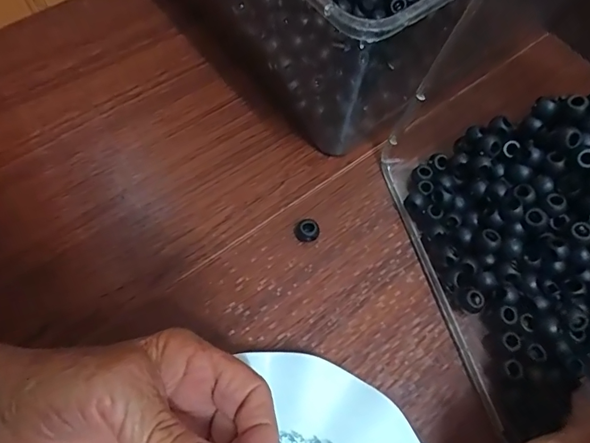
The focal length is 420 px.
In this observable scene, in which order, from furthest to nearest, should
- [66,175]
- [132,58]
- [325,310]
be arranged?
[132,58]
[66,175]
[325,310]

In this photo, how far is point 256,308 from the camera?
278mm

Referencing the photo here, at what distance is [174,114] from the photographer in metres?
0.334

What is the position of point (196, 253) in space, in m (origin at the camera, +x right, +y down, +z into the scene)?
(-0.068, 0.022, 0.291)

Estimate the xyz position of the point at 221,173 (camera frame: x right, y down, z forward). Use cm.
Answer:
(-5.5, -3.6, 31.7)

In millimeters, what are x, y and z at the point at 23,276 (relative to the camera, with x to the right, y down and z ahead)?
(-182, 37, 283)

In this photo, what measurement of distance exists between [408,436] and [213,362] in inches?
4.58

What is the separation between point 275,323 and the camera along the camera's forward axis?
273mm

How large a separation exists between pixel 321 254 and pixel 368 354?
0.073 metres

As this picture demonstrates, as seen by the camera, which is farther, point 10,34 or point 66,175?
point 10,34

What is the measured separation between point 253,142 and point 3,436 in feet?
0.767

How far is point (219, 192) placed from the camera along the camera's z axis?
309mm

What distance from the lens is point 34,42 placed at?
1.170 ft

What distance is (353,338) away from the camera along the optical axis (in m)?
0.270

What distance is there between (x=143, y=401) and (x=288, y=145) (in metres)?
0.215

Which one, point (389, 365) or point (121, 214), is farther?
point (121, 214)

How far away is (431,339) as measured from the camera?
0.893 feet

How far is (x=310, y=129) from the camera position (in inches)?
12.56

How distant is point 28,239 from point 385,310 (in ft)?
0.823

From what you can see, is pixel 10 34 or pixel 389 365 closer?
pixel 389 365

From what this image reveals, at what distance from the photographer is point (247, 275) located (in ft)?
0.938

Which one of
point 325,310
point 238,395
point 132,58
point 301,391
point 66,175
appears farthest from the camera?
point 132,58

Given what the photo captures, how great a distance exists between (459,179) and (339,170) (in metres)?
0.086
